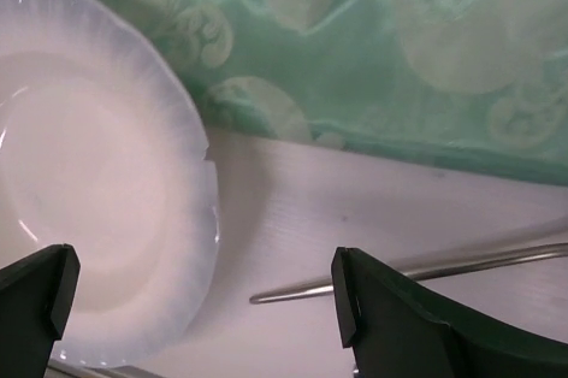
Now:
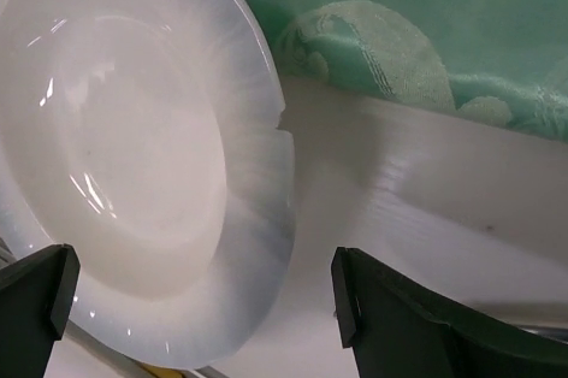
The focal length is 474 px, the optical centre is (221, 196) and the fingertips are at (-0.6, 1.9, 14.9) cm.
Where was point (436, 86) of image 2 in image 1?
[300, 128]
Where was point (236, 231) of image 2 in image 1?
[180, 240]
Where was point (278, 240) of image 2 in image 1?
[212, 243]
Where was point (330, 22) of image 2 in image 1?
[231, 90]
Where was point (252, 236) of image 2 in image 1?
[193, 242]
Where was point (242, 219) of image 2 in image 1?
[184, 229]
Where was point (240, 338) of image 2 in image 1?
[186, 324]
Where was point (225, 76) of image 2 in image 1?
[167, 125]
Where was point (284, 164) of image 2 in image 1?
[211, 185]
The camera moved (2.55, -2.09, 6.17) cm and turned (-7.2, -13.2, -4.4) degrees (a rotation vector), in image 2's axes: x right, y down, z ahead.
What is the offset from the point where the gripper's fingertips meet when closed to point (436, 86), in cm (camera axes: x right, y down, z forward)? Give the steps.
In image 1: (300, 128)
Lens distortion: small
Corrected for the turn = (300, 128) rotated by (7.2, 13.2, 4.4) degrees = (431, 70)
Disparity in y = 70 - 86 = -16 px
Pixels from centre = 70 - 196 = -126 px
Depth = (focal length * move down - pixels from centre * move ahead) / disparity = (474 * (-2.09) - (-126) * 6.17) / (-16) = (-990.66 - (-777.42)) / (-16) = -213.24 / (-16) = 13.3 cm
Right of the camera = (x - centre x) * depth / focal length = (436 - 221) * 13.3 / 474 = 6.0 cm
Down from the camera = (y - centre y) * depth / focal length = (86 - 196) * 13.3 / 474 = -3.1 cm
Offset = (right, down, depth) - fingertips = (6.0, -3.1, 13.3) - (-0.6, 1.9, 14.9) = (6.6, -5.0, -1.6) cm
Is that point where the fingertips would close? no
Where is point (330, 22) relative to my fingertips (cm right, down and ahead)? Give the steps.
In image 1: (231, 90)
Lens distortion: small
Corrected for the turn = (231, 90) rotated by (7.2, 13.2, 4.4) degrees = (357, 26)
Disparity in x = 357 - 330 = 27 px
Pixels from centre = 357 - 221 = 136 px
Depth = (focal length * move right - pixels from centre * move ahead) / disparity = (474 * 2.55 - 136 * 6.17) / 27 = (1208.7 - 839.12) / 27 = 369.58 / 27 = 13.7 cm
Right of the camera = (x - centre x) * depth / focal length = (330 - 221) * 13.7 / 474 = 3.2 cm
Down from the camera = (y - centre y) * depth / focal length = (22 - 196) * 13.7 / 474 = -5.0 cm
Offset = (right, down, depth) - fingertips = (3.2, -5.0, 13.7) - (-0.6, 1.9, 14.9) = (3.8, -6.9, -1.2) cm
Is that point where the fingertips would close? no
